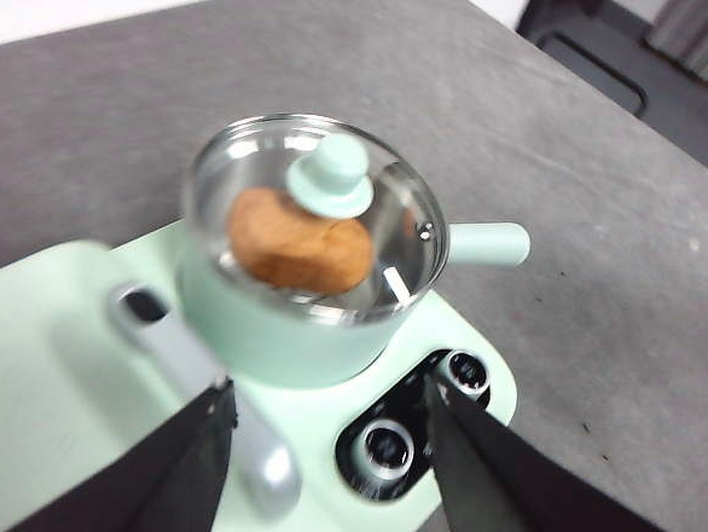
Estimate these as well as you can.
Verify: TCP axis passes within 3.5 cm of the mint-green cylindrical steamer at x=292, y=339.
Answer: No
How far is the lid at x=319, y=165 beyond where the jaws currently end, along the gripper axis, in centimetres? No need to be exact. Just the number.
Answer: 18
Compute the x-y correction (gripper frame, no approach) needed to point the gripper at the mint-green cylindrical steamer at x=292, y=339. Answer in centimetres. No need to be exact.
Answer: left: 2, down: 7
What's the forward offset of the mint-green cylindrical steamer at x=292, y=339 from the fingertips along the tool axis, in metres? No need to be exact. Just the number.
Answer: 0.15
